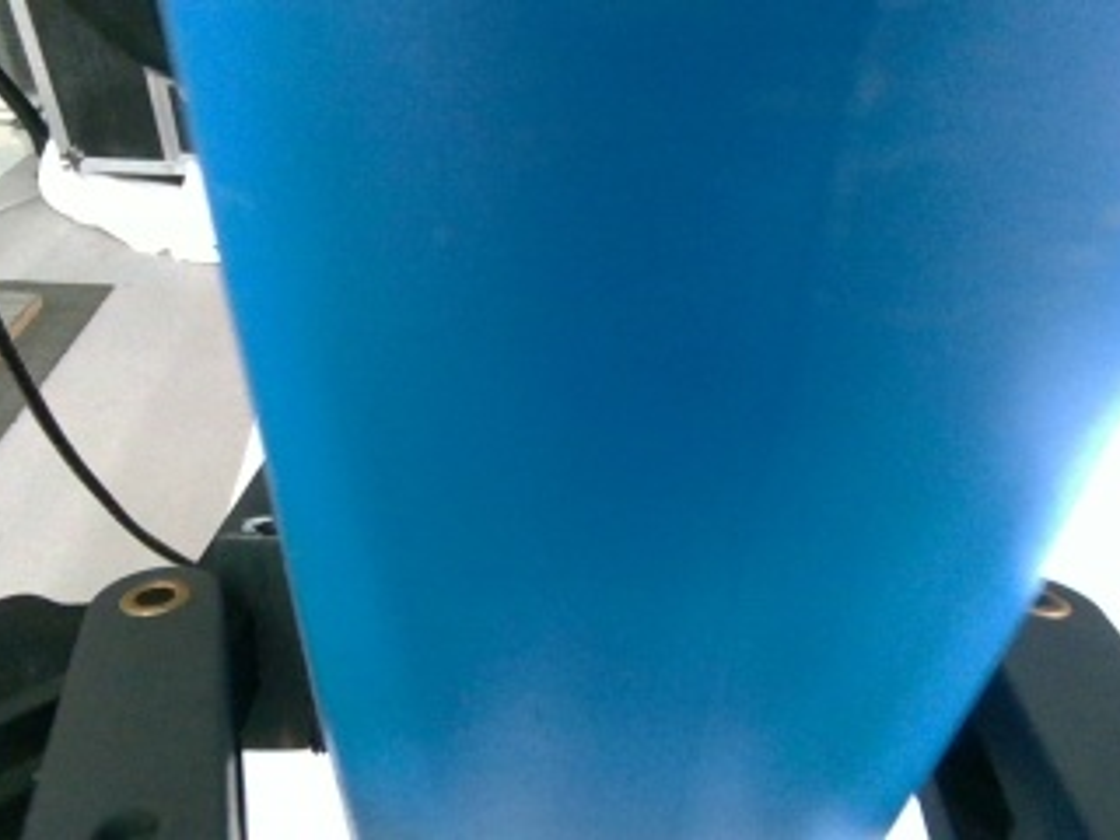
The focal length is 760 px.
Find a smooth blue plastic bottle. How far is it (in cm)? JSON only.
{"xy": [712, 274], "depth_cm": 3.9}
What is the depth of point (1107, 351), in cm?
4.3
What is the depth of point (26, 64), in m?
2.021
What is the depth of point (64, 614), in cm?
35.9
